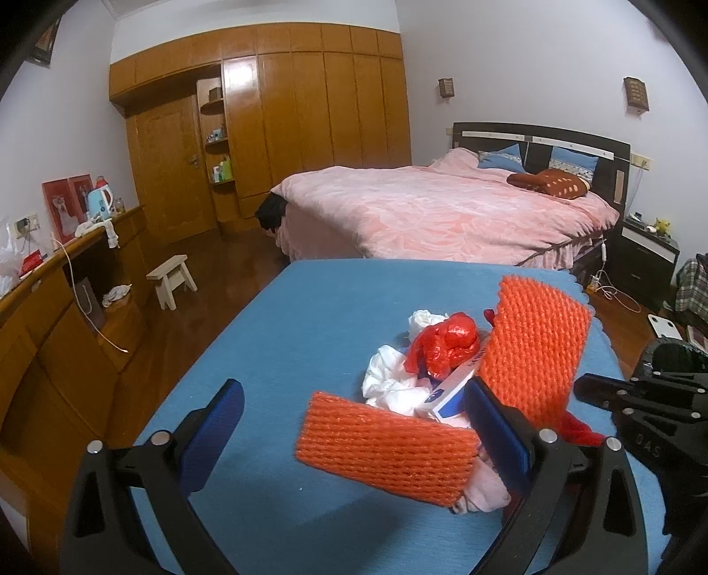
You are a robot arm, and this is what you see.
[request] Estimate the camera's range to the pink bedspread at 443,208. Use cm. No need to be exact. Number only.
[reply] 73
[request] How much further from the camera does the spot at pixel 521,231 appear to be than the spot at pixel 183,498 in cm? No need to be exact. Number only.
[reply] 69
[request] Guess how far the plain blue tablecloth at 319,305 is from the lens. Use cm. No need to be exact. Number only.
[reply] 42
[request] Can you tell how far the shiny red bag at 447,339 is from the camera in cm? No need to be exact. Number only.
[reply] 22
[request] How far does the camera sit from the spot at pixel 352,272 in cm? No need to be exact. Number only.
[reply] 50
[request] Next, the distance between the shiny red bag at 447,339 and the pink bedspread at 443,208. Use cm. No need to be exact. Number only.
[reply] 62
